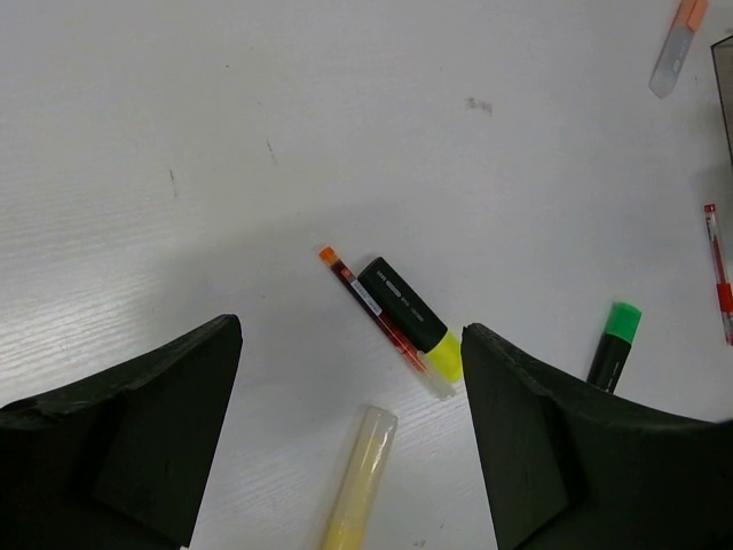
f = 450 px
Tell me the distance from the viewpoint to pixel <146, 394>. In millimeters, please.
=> 88
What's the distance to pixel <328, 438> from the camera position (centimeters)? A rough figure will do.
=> 30
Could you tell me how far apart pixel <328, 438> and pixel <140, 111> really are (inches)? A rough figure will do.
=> 9
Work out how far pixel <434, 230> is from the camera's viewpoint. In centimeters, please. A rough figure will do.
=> 34
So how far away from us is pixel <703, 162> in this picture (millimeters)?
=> 467
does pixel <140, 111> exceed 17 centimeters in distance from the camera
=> Yes
